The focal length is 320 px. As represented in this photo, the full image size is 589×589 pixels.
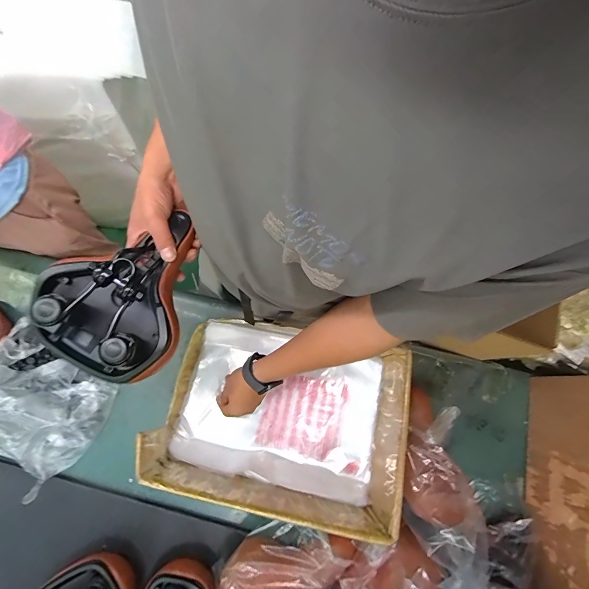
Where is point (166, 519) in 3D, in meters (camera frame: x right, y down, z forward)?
(-0.263, 0.462, 0.659)

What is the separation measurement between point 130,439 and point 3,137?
2.237ft

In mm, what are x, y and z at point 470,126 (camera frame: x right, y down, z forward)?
(90, -86, 164)

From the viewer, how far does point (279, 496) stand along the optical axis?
21.33 inches

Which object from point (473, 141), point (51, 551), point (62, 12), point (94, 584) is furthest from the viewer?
point (62, 12)

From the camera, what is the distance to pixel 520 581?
54.5 cm

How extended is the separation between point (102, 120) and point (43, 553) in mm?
1102

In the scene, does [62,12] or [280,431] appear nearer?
[280,431]

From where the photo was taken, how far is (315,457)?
652 mm

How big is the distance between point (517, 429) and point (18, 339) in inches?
44.50

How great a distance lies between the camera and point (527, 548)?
1.980 ft

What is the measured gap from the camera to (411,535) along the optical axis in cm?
57.1

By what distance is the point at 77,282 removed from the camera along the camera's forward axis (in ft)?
1.40

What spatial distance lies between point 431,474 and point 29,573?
2.620 feet

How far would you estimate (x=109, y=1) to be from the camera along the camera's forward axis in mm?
943

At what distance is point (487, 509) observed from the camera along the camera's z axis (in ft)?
2.16

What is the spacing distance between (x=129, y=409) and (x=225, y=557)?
1.157ft

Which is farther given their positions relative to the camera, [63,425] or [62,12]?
[62,12]

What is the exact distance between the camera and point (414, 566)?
1.722ft

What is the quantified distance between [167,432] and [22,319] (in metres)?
0.45

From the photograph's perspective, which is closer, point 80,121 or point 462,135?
point 462,135

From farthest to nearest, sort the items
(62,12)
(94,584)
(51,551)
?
1. (62,12)
2. (51,551)
3. (94,584)

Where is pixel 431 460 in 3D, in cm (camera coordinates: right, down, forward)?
(23.3, 28.2, 54.4)
